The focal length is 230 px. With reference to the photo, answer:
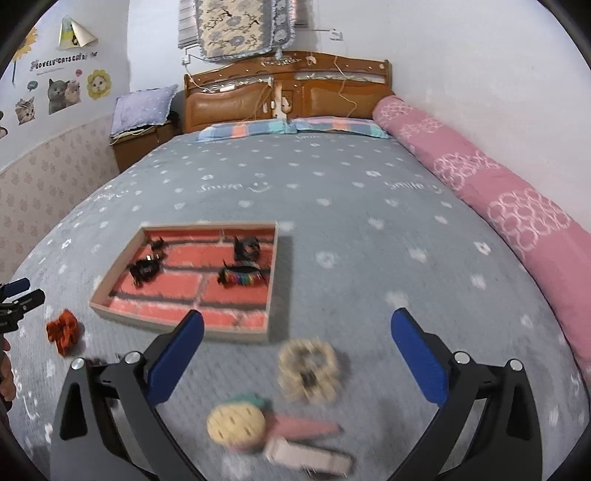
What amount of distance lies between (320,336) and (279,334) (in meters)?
0.054

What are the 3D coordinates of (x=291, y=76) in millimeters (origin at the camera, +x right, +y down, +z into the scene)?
(-37, -1370, 1510)

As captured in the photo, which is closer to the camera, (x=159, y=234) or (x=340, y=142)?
(x=159, y=234)

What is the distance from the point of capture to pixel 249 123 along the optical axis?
4.596 feet

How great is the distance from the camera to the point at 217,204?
585mm

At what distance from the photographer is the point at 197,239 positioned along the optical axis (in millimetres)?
456

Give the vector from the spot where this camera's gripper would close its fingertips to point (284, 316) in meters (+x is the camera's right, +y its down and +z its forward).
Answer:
(-0.018, 0.067, 0.181)

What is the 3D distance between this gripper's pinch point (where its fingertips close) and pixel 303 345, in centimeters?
16.0

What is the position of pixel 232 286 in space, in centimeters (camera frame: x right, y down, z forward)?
(-10.4, 7.0, 35.6)

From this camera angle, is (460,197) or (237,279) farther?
(460,197)

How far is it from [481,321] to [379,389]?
209mm

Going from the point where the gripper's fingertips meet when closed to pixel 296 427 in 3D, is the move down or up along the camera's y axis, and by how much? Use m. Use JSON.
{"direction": "down", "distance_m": 0.149}

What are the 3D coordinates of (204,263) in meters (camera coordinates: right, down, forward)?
(-0.170, 0.039, 0.396)

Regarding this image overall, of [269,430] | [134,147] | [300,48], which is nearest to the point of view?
[269,430]

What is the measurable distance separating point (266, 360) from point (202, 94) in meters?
2.086

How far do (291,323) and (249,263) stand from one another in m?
0.124

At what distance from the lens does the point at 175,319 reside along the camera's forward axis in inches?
11.72

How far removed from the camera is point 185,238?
1.505ft

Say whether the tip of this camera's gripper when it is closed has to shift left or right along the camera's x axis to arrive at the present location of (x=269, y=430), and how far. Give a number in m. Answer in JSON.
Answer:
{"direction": "left", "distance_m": 0.027}

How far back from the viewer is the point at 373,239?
443mm

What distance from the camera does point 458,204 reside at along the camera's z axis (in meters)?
0.571

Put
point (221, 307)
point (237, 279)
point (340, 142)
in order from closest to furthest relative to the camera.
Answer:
point (221, 307) → point (237, 279) → point (340, 142)

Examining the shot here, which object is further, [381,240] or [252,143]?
[252,143]

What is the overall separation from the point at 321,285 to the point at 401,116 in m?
1.358

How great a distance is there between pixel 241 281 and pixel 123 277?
0.264m

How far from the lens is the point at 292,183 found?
0.684 m

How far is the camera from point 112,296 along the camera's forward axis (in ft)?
1.051
